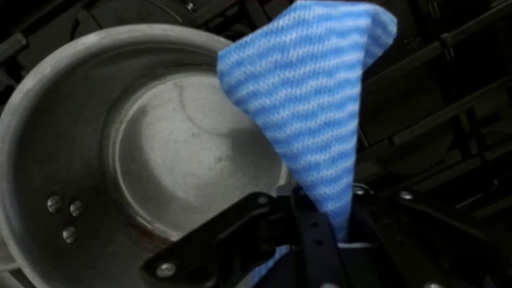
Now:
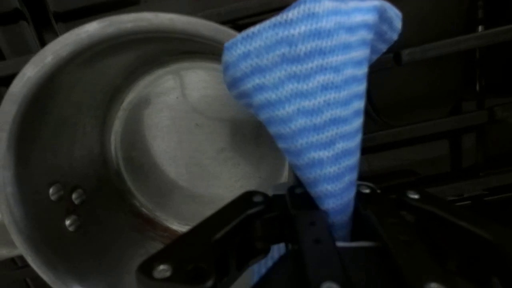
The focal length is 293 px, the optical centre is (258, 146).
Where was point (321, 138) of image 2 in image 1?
moved
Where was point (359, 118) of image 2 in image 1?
moved
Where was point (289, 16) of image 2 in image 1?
moved
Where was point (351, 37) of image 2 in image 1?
moved
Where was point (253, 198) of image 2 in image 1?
on the gripper
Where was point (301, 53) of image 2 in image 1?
moved
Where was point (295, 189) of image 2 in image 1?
on the gripper
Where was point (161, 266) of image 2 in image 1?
on the gripper
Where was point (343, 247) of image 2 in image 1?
on the gripper
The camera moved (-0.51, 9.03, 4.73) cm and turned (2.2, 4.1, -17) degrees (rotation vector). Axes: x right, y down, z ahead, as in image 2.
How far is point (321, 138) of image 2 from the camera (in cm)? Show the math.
Match in image 1: it moved, so can't triangulate
Estimated depth ~ 11.2 cm
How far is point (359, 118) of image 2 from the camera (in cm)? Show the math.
Match in image 1: it moved, so can't triangulate
Estimated depth ~ 11.4 cm
